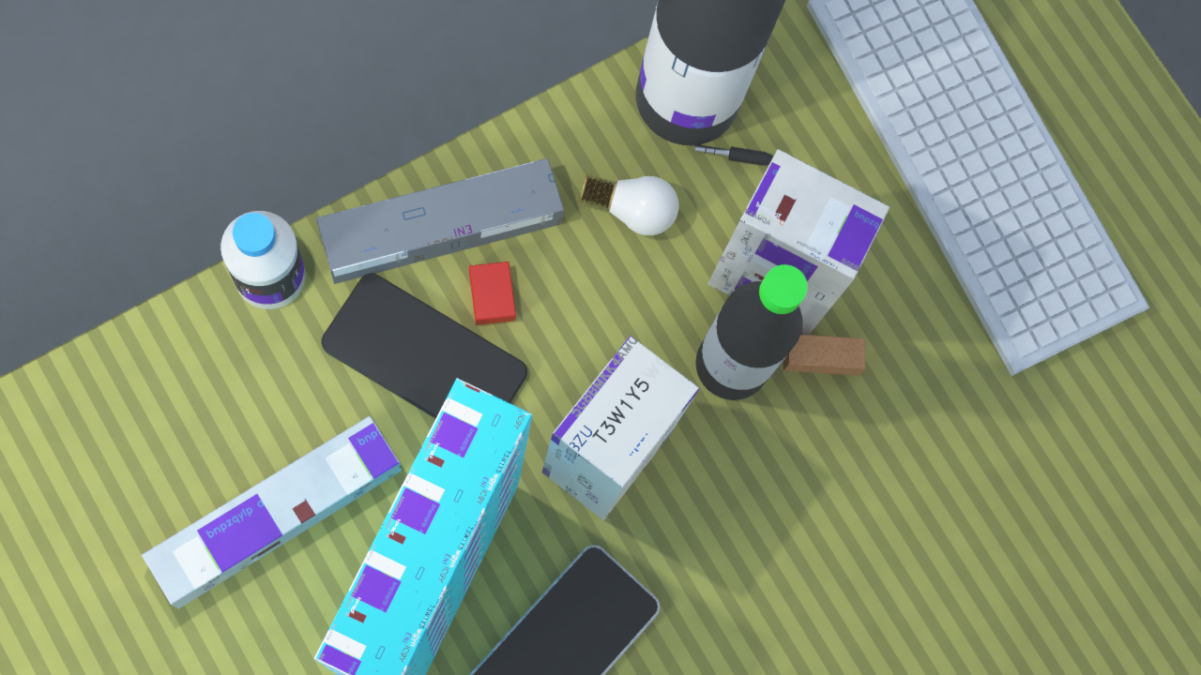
(1) How far into the scene is the bulb at (x=635, y=202), counting from the camera? Reply in plain English.
Solution: Seen from the camera, the bulb at (x=635, y=202) lies at a depth of 1.35m.
(2) At what distance from the camera does the box at (x=271, y=513) appear? Reply in plain English.
Solution: The depth of the box at (x=271, y=513) is 1.27m.
(3) What's the distance from my viewpoint to the keyboard at (x=982, y=172)? Reply in plain English.
Solution: Along the camera's viewing axis, the keyboard at (x=982, y=172) is 1.41m out.
(4) Say the depth of the bottle at (x=264, y=260). Reply in plain English.
Solution: The bottle at (x=264, y=260) sits 1.26m from the camera.
(5) Length of the straight line joining the keyboard at (x=982, y=172) and the bottle at (x=264, y=260)? Reply in plain English.
Solution: Measured point to point, the keyboard at (x=982, y=172) and the bottle at (x=264, y=260) are 0.59m apart.
(6) Give me the depth of the point at (x=543, y=176). Reply in plain English.
Solution: The distance from the camera to the point at (x=543, y=176) comes out to 1.35m.
(7) i need the depth for the point at (x=368, y=171)
Reply in plain English.
Solution: Judging by eye, the point at (x=368, y=171) is 2.11m from the camera.
